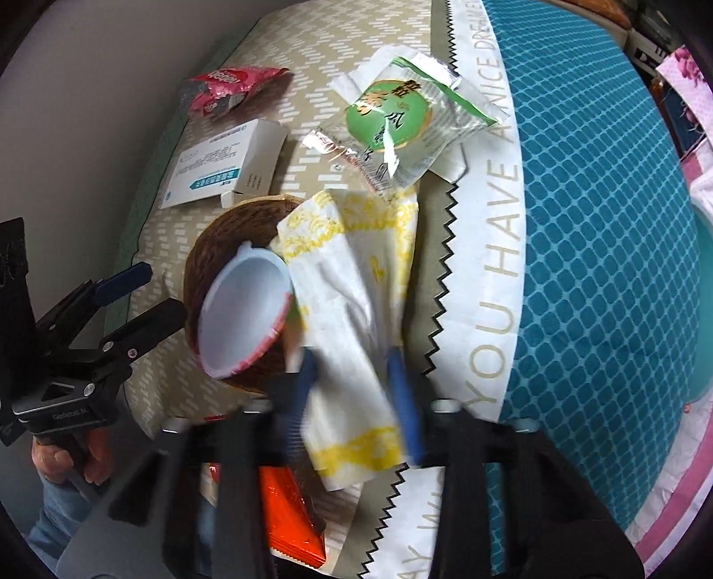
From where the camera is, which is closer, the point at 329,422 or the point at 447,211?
the point at 329,422

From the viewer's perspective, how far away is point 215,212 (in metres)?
0.19

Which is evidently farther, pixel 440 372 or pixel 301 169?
pixel 301 169

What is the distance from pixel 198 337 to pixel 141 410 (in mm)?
177

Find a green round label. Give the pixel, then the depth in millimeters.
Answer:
(392, 116), 122 millimeters

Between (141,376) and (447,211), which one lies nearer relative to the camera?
(447,211)

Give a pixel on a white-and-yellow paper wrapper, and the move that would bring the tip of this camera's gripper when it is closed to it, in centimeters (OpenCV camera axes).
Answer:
[352, 312], offset (-0.1, -2.6, -1.7)

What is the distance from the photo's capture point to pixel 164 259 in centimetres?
20.6

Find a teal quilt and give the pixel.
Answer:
[602, 223]

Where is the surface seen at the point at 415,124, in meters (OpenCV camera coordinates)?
(0.032, -0.082, 0.118)

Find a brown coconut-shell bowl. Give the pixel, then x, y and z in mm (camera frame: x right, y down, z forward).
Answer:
(214, 250), at (-77, -21, 139)

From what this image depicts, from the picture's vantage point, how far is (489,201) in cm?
13.1

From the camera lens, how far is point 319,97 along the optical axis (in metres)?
0.18

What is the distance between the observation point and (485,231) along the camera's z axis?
130 millimetres

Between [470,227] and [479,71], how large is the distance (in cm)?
13.8

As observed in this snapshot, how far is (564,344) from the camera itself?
0.11 m

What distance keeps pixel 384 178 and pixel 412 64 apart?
83mm

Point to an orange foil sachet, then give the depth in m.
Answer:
[290, 512], 0.101 m

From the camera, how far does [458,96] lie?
0.381 feet

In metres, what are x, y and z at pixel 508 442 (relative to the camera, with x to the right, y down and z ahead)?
(0.048, 0.047, 0.064)

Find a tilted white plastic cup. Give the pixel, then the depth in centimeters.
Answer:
[245, 307], 13.3 centimeters

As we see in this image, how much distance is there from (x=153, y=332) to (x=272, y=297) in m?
0.07

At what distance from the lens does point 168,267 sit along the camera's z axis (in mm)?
201
